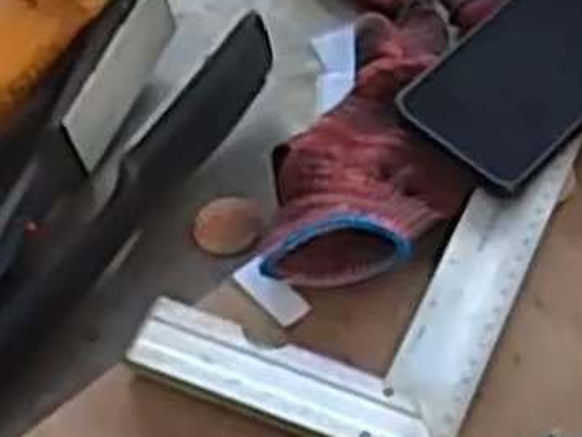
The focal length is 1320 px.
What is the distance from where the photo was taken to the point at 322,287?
25.06 inches

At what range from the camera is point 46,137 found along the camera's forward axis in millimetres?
663

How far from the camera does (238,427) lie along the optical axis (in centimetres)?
59.9

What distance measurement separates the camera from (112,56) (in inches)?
26.81

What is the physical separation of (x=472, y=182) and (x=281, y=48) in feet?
0.53

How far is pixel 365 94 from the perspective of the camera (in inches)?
26.86

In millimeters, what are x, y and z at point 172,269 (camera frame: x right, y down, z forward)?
(-59, 26, 690)

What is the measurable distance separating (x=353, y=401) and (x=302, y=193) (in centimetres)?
12.0

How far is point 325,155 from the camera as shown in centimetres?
66.4

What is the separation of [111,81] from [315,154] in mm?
110

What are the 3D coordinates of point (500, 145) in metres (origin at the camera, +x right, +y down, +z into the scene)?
(0.105, -0.036, 0.654)

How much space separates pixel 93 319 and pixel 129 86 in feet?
0.41

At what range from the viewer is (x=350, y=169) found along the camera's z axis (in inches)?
26.01

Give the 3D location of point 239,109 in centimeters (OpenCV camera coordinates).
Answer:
(-2.6, -5.8, 71.0)

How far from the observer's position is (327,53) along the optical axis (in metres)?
0.75

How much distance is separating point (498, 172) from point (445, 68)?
6.7 cm

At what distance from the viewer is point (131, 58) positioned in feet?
2.30

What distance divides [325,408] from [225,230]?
13.4cm
